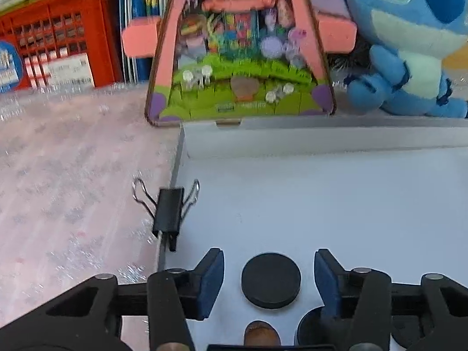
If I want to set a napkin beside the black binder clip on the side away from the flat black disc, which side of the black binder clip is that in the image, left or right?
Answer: left
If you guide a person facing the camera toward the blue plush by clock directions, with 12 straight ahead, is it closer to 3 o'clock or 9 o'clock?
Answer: 9 o'clock
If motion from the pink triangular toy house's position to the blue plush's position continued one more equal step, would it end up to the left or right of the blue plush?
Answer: right
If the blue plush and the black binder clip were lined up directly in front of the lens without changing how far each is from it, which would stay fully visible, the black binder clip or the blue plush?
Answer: the black binder clip
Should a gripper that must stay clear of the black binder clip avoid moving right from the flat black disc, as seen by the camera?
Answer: no
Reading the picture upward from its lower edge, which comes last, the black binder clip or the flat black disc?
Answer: the black binder clip
